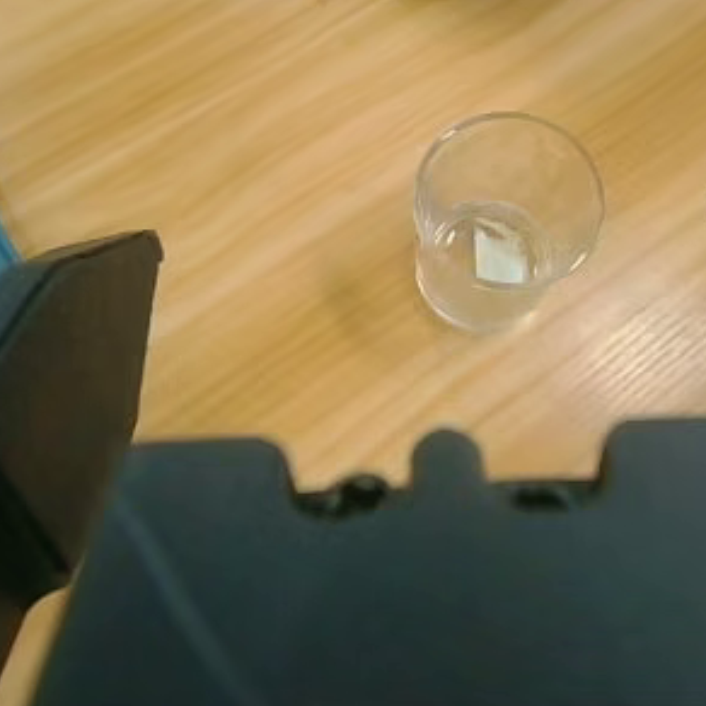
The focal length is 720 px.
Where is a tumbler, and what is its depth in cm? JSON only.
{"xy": [508, 223], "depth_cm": 34.8}
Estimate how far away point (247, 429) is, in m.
0.32
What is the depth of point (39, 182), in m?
0.34
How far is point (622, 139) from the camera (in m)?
0.37
